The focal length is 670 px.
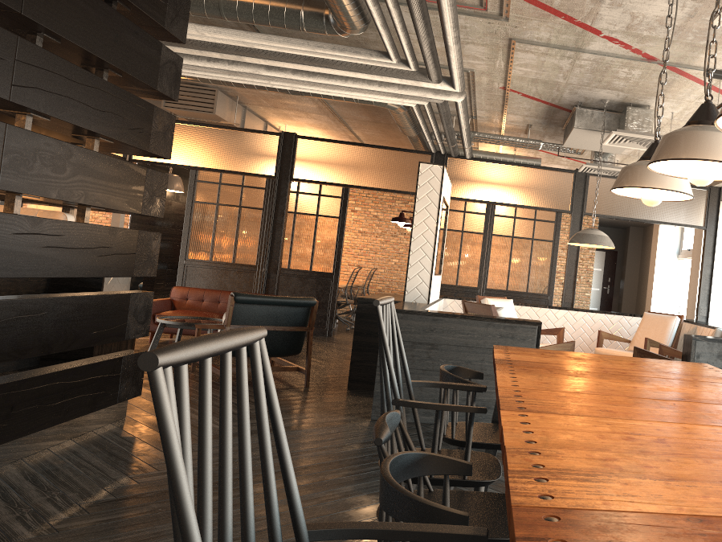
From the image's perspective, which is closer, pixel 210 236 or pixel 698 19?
pixel 698 19

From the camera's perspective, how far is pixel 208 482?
946mm

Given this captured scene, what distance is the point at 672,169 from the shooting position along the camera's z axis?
213 centimetres

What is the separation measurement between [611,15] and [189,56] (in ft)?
12.2

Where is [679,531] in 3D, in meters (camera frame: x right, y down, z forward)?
(0.46, 0.39, 0.91)

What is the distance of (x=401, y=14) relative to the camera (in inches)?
174

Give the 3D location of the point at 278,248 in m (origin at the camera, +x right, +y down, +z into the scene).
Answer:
(-1.01, -0.29, 9.63)

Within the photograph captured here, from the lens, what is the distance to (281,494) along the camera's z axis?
138 inches

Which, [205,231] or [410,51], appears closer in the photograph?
[410,51]

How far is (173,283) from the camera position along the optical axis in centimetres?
1719

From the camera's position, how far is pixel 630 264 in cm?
1481

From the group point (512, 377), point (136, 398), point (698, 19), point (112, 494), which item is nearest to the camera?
point (512, 377)

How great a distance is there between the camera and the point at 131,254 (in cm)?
469

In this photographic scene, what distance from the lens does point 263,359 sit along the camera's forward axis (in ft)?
3.74

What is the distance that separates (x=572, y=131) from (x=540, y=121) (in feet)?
2.75

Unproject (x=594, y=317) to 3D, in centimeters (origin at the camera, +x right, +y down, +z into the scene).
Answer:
(289, 60, 815)

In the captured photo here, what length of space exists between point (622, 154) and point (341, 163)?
391 cm

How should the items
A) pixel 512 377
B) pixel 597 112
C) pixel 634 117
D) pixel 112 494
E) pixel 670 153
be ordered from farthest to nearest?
pixel 597 112 → pixel 634 117 → pixel 112 494 → pixel 512 377 → pixel 670 153

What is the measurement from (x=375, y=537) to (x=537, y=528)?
31 cm

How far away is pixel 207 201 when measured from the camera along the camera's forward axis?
35.8 ft

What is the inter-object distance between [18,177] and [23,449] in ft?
4.51

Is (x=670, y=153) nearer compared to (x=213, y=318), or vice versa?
(x=670, y=153)

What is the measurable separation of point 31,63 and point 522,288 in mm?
7582
